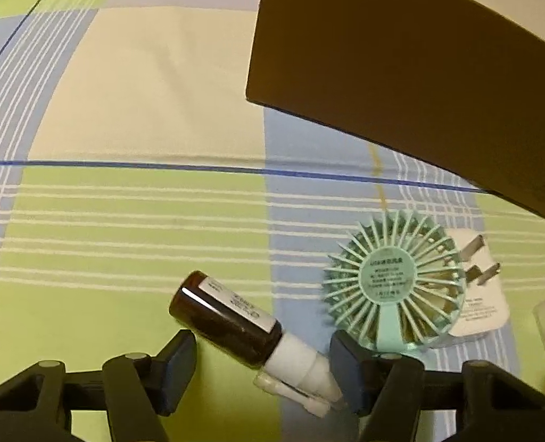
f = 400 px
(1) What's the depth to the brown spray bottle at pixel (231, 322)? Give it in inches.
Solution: 6.2 inches
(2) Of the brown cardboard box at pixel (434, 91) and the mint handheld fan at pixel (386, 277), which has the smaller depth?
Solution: the mint handheld fan
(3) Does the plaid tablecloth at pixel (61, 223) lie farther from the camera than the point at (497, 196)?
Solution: no
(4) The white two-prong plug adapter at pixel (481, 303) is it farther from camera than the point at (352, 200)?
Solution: no
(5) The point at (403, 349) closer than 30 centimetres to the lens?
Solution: yes
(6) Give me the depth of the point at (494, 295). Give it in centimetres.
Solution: 18.2 centimetres
